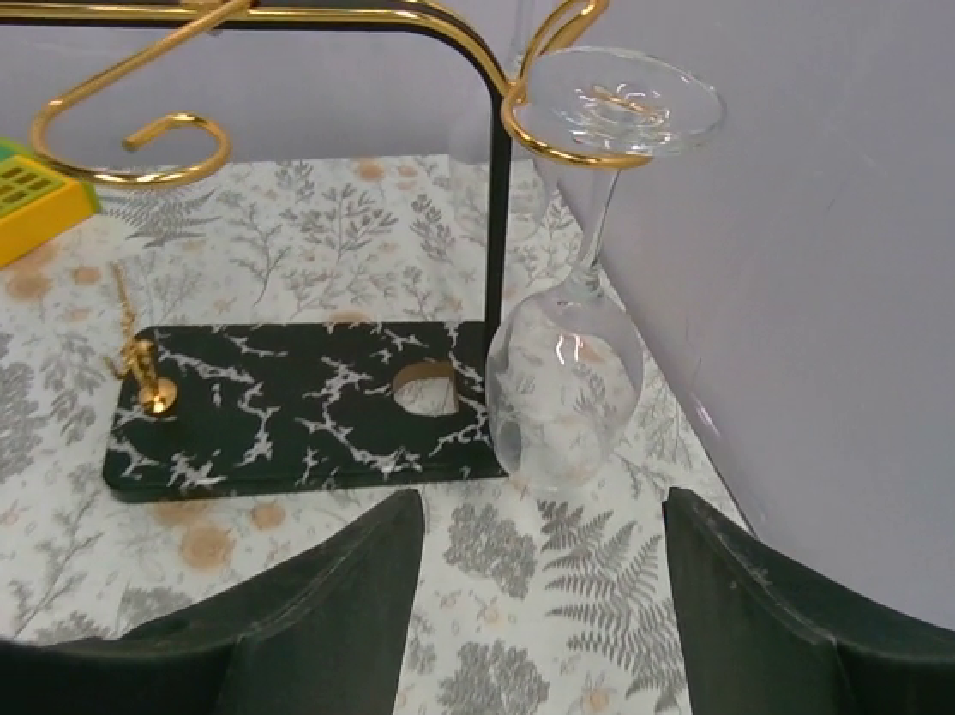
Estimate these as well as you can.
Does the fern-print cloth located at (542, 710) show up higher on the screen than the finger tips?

no

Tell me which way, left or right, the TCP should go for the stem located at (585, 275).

right

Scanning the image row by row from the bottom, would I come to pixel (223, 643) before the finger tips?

yes

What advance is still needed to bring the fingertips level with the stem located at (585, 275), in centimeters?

15.6

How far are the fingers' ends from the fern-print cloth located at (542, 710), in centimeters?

27.7

